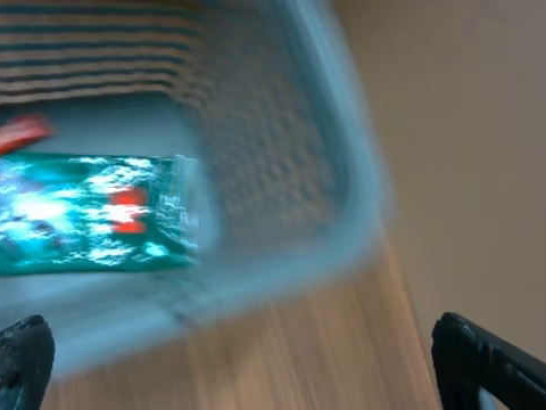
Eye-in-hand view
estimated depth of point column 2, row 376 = 7.1 cm
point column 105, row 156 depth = 43.4 cm
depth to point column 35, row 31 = 32.1 cm
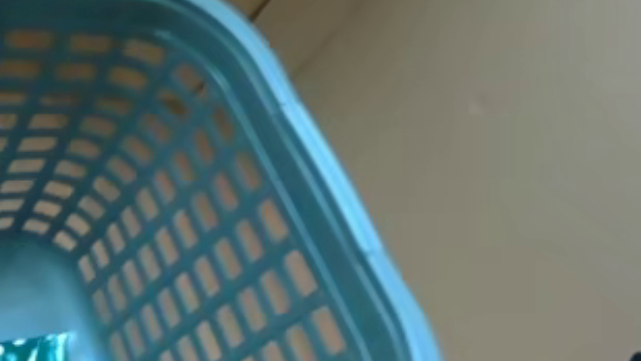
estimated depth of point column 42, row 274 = 49.9 cm
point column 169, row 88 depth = 40.8 cm
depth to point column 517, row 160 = 60.4 cm
